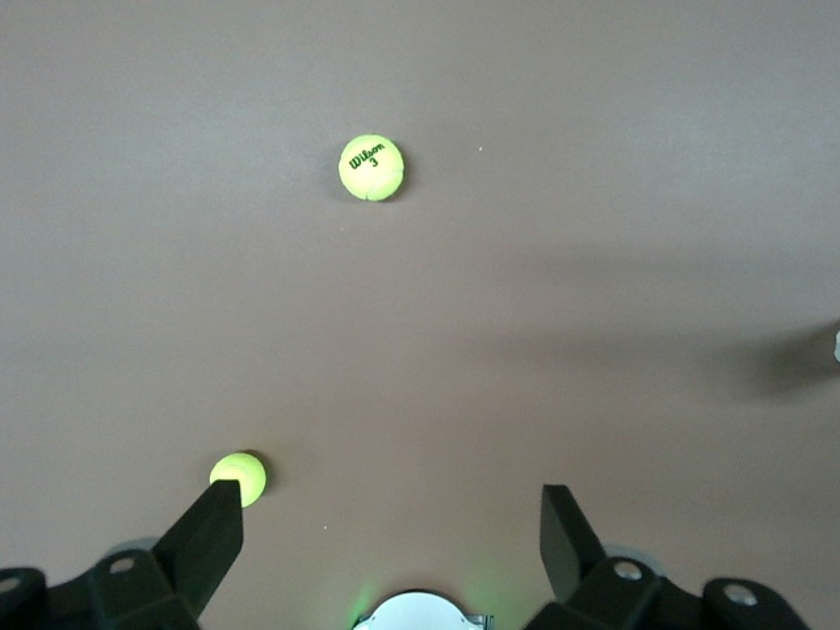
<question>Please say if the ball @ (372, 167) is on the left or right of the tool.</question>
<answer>left</answer>
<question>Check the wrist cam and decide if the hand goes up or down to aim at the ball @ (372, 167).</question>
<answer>up</answer>
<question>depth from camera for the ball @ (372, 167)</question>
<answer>about 52.4 centimeters</answer>
